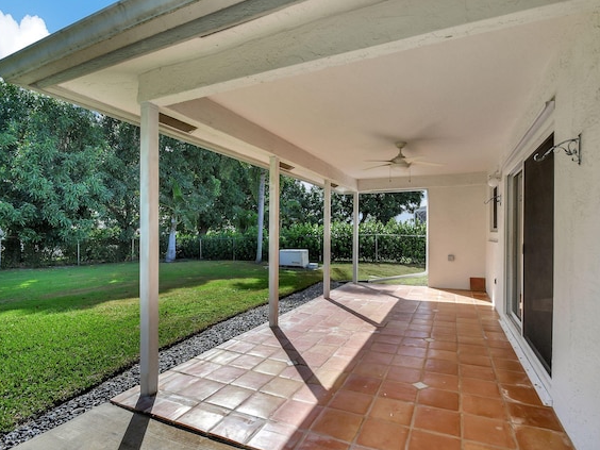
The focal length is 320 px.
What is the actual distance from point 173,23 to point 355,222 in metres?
7.25

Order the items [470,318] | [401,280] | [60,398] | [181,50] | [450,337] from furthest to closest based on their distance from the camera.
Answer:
1. [401,280]
2. [470,318]
3. [450,337]
4. [60,398]
5. [181,50]

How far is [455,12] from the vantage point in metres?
1.62

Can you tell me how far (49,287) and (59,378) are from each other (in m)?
6.16

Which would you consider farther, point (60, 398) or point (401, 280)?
point (401, 280)

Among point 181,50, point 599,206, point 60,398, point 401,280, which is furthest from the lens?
point 401,280

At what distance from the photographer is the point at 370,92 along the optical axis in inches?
122

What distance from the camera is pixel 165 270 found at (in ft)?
37.6

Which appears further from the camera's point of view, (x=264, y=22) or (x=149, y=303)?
(x=149, y=303)

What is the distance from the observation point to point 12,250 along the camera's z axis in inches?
465

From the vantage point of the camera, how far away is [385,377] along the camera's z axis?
10.4 feet

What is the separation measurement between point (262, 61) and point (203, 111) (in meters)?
1.38

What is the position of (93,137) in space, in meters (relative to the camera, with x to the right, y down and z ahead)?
(-8.18, -3.46, 13.07)

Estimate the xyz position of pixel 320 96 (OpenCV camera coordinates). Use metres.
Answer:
(0.21, -1.30, 3.25)

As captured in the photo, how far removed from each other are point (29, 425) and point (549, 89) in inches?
189

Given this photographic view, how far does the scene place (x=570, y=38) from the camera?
210 centimetres

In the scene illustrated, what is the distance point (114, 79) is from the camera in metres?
2.72

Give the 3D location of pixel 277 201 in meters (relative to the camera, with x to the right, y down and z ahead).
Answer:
(-0.35, -0.37, 5.03)

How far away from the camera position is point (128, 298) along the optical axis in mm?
6936

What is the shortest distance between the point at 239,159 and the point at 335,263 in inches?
368

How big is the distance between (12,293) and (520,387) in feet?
31.5

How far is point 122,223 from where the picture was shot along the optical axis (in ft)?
48.3

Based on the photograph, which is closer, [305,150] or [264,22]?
[264,22]
